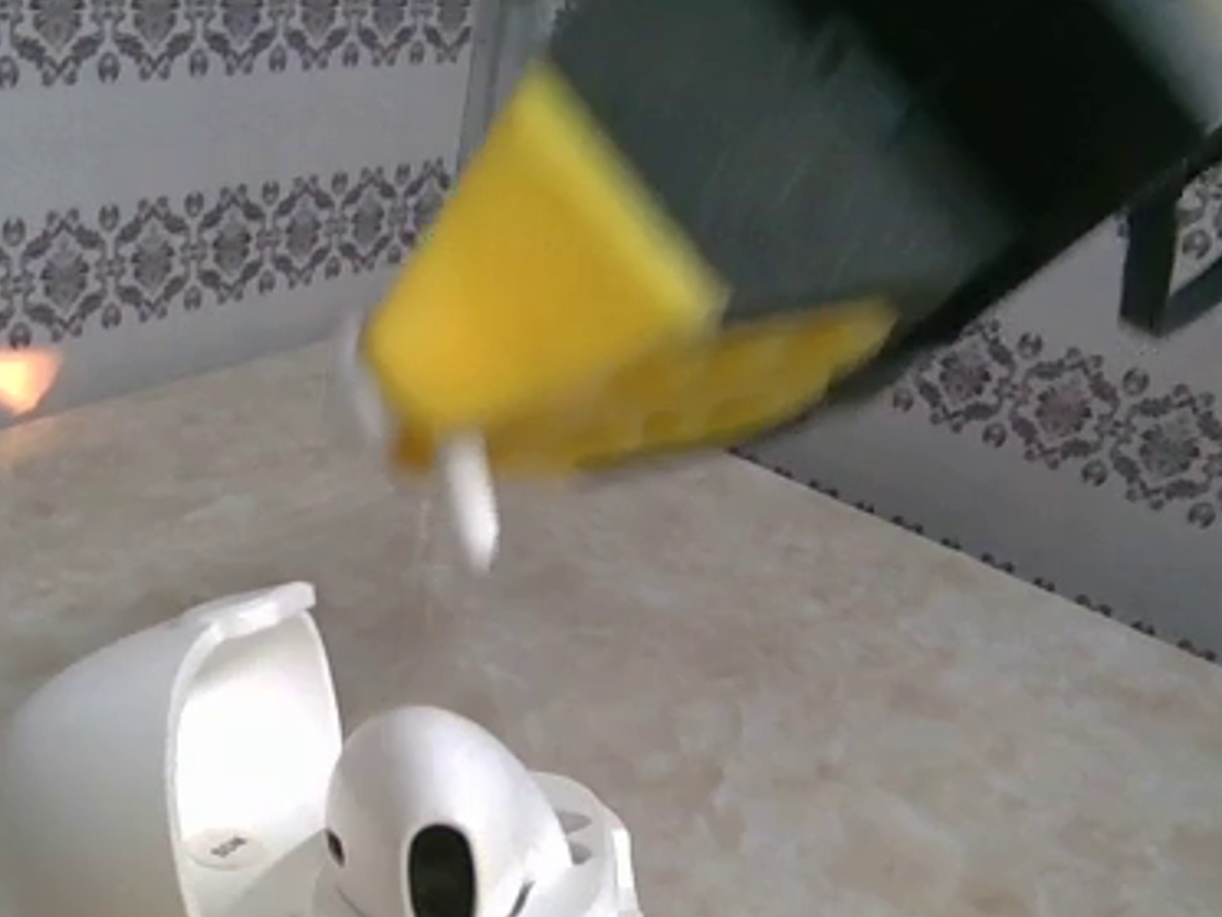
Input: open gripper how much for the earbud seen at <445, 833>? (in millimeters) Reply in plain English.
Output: The span of the earbud seen at <445, 833> from edge to edge is 14 millimeters.
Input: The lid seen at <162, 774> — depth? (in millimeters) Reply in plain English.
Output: Looking through the camera, the lid seen at <162, 774> is about 66 millimeters away.
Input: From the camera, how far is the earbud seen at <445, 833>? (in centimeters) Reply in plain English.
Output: The earbud seen at <445, 833> lies at roughly 6.8 centimeters from the camera.
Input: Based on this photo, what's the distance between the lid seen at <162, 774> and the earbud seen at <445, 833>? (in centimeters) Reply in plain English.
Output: The Euclidean distance from the lid seen at <162, 774> to the earbud seen at <445, 833> measures 1.5 centimeters.
